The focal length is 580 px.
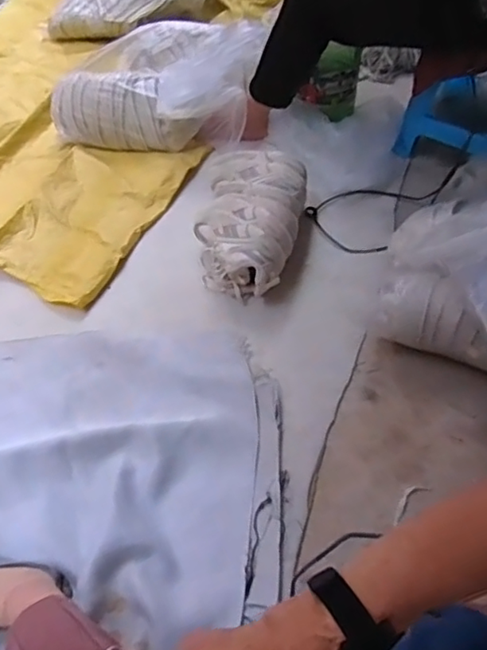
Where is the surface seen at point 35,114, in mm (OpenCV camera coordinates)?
(-553, -557, 1523)

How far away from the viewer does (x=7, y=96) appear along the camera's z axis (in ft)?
5.513

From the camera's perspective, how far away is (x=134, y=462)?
942 mm

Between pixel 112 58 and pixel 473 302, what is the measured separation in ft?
3.932

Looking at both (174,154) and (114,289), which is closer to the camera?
(114,289)

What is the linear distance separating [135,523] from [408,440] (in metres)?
0.467

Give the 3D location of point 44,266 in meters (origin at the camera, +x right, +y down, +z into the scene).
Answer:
(-0.423, -0.124, 1.216)

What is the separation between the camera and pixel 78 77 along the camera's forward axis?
1410 millimetres

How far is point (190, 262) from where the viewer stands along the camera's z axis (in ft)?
4.028

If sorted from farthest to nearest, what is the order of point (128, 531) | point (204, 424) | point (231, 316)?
point (231, 316) → point (204, 424) → point (128, 531)

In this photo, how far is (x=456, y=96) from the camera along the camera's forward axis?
132.4 centimetres

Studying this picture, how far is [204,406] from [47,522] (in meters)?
0.322

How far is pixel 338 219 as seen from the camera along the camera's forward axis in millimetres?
1339

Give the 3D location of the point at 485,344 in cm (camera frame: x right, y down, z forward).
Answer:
(38.7, 3.2, 95.6)

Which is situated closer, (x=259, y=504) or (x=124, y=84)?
(x=259, y=504)

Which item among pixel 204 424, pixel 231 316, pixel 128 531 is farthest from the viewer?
pixel 231 316

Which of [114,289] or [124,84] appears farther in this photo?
[124,84]

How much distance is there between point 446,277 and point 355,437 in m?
0.311

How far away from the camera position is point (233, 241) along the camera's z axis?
1.112 metres

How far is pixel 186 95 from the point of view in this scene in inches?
55.09

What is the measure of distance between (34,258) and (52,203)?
0.168 m

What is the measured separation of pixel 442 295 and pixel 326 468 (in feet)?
1.144

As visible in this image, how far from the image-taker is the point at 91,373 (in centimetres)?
105.8
